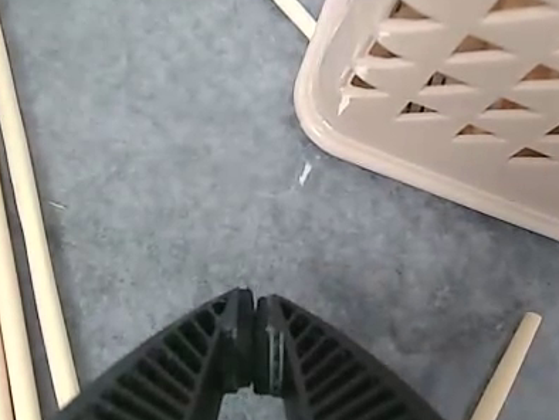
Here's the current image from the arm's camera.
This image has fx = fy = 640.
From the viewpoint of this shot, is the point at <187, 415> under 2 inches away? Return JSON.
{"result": false}
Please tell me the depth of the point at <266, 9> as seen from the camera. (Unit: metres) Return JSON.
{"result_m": 0.206}
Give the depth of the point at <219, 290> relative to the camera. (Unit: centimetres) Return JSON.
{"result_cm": 17.9}
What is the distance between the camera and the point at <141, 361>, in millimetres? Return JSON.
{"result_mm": 107}
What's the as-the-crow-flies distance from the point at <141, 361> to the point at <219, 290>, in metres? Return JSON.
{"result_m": 0.072}
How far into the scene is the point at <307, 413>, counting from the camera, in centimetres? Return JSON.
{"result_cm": 9.5}
